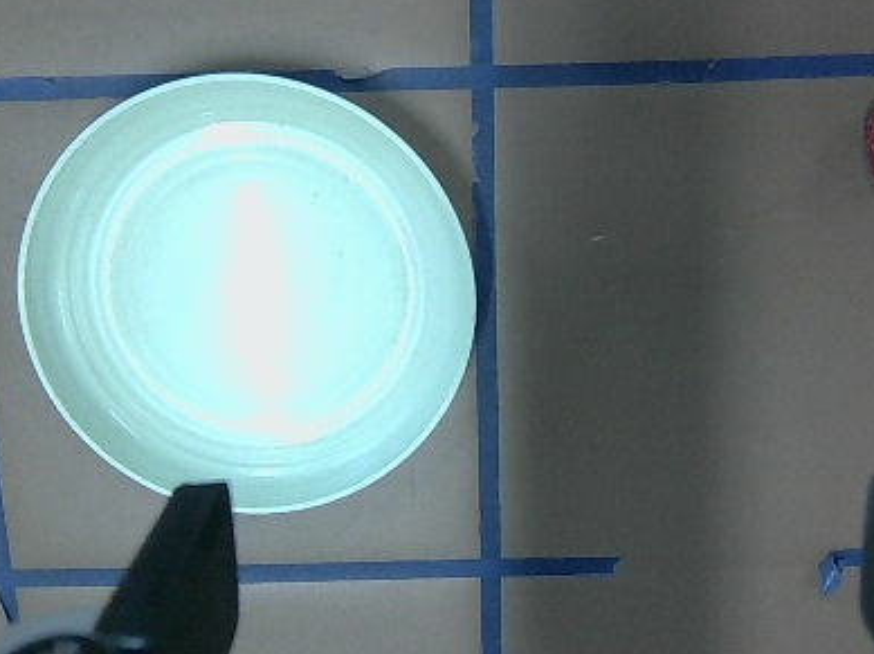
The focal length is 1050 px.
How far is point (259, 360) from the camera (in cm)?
47.8
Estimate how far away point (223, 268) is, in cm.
46.8
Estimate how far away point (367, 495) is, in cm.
50.0
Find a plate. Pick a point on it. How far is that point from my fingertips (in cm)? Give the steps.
Where the fingertips would meet: at (547, 510), depth: about 15.9 cm
Plate: at (246, 275), depth: about 46.9 cm
Ahead = object depth - fingertip depth = 46.9 - 15.9 = 31.0 cm
Right of the fingertips: about -11.2 cm
Down from the fingertips: about -3.0 cm
Distance = sqrt(ahead^2 + right^2 + down^2) = sqrt(31.0^2 + (-11.2)^2 + (-3.0)^2) = 33.1 cm
